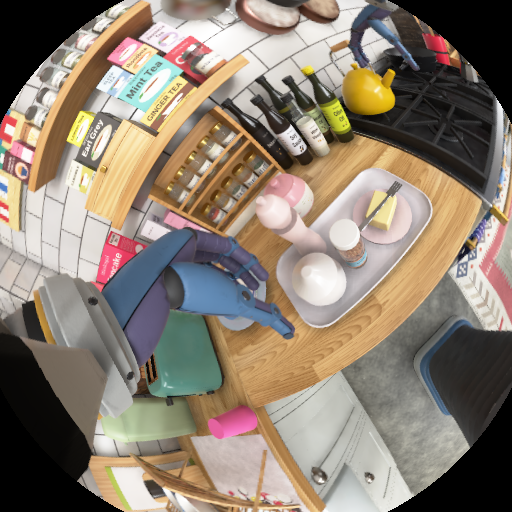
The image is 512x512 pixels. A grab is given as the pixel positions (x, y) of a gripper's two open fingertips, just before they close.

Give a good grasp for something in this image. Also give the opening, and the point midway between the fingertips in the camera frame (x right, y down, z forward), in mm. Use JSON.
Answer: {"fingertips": [[220, 411], [235, 438]], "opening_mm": 82, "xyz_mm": [-67, 395, 265]}

